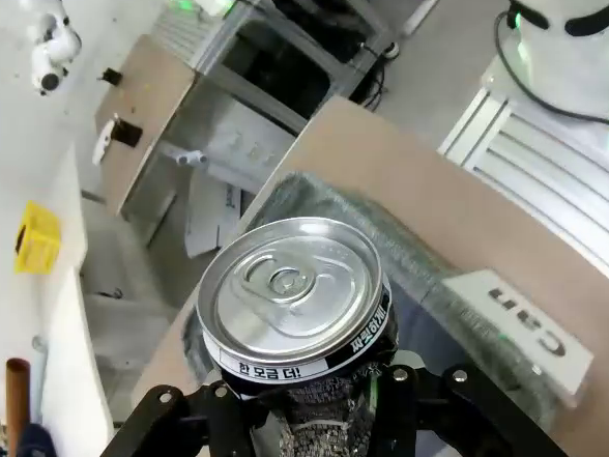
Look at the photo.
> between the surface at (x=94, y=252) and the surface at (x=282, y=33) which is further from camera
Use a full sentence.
Comparing the surface at (x=94, y=252) with the surface at (x=282, y=33), the object at greater depth is the surface at (x=94, y=252).
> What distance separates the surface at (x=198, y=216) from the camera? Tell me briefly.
The depth at the surface at (x=198, y=216) is 1.93 meters.
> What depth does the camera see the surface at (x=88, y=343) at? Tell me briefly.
The surface at (x=88, y=343) sits 0.78 meters from the camera.
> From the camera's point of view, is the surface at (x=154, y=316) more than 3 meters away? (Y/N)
N
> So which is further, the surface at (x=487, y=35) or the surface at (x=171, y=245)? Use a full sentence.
In terms of distance to the camera, between the surface at (x=487, y=35) and the surface at (x=171, y=245) the larger belongs to the surface at (x=171, y=245).
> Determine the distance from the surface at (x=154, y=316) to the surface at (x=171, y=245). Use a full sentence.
Measured in 3D, the distance from the surface at (x=154, y=316) to the surface at (x=171, y=245) is 0.70 meters.
